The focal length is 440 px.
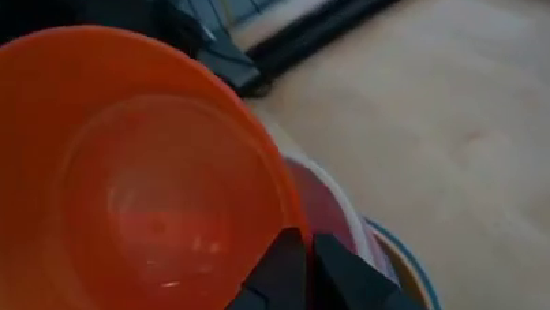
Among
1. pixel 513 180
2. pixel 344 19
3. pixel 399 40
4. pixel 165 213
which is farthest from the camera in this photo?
pixel 344 19

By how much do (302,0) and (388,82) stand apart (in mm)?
283

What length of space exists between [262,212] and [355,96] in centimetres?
37.1

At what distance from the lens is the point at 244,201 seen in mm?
141

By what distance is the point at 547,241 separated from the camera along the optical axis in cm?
29.3

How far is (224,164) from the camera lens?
0.141 metres

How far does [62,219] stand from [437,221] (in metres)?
0.271

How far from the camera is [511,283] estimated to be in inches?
11.14

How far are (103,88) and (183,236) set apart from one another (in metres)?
0.056

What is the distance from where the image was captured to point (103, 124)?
0.479 ft

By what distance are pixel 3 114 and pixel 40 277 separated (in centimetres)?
5.8

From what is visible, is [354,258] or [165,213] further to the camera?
[165,213]

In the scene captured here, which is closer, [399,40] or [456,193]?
[456,193]

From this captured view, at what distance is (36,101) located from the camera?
13.6 cm

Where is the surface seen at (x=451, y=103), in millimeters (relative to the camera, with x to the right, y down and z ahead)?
(165, -48, 421)

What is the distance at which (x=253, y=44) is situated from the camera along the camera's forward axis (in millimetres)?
663

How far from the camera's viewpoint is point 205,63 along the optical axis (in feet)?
1.809

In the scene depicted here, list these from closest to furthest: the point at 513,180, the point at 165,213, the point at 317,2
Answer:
the point at 165,213 → the point at 513,180 → the point at 317,2

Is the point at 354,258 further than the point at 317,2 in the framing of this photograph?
No

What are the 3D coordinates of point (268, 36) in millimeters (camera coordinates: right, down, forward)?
(-10, -174, 657)

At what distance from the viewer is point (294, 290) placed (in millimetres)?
72

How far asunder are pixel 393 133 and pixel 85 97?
33.3cm

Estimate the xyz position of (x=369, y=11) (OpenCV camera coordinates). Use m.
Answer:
(0.124, -0.189, 0.597)
